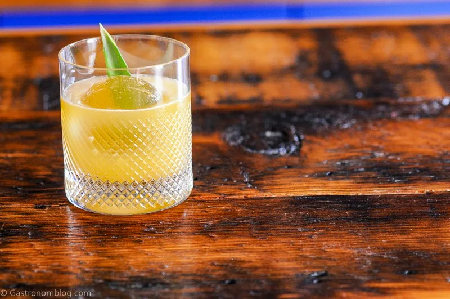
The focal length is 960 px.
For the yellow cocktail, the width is 0.08 m.
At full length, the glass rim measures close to 0.09 m.
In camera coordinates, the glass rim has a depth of 0.66 m.
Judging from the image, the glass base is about 0.08 m long.
